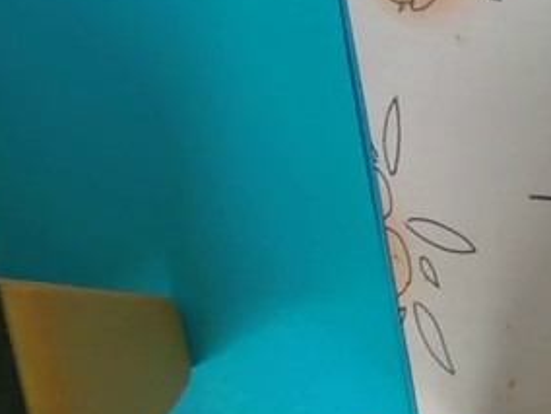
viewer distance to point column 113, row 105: 0.139m
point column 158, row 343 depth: 0.132m
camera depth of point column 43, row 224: 0.159m
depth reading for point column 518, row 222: 0.086m
